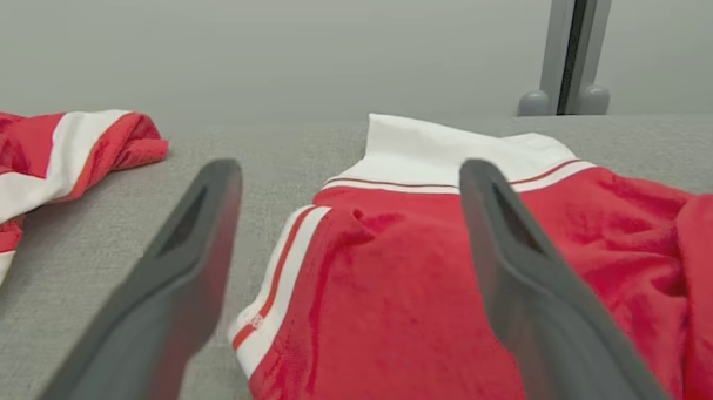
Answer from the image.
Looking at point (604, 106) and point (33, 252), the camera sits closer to point (33, 252).
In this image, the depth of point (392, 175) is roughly 34.4 cm.
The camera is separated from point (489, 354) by 20.8 cm.
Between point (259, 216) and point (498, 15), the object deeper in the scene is point (498, 15).
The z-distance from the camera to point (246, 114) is 77.1 cm.
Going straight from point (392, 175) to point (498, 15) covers 45.0 cm.
